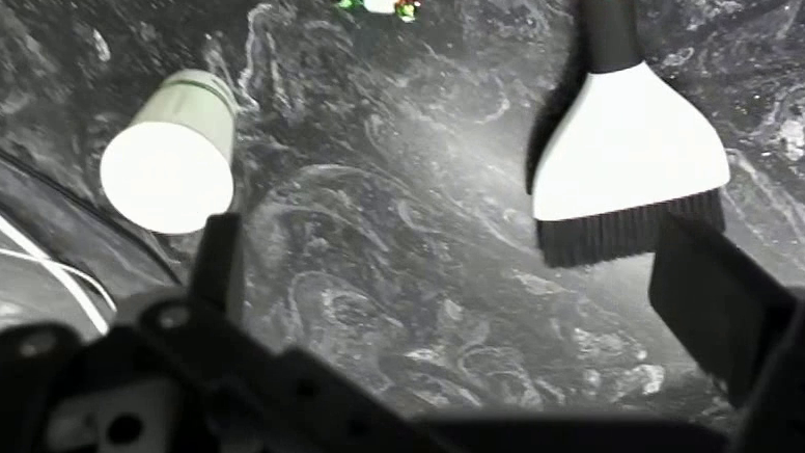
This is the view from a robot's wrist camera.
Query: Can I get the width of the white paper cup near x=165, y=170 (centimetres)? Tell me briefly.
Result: About 8.2 centimetres.
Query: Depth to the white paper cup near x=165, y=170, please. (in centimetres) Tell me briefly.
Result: Around 50.2 centimetres.
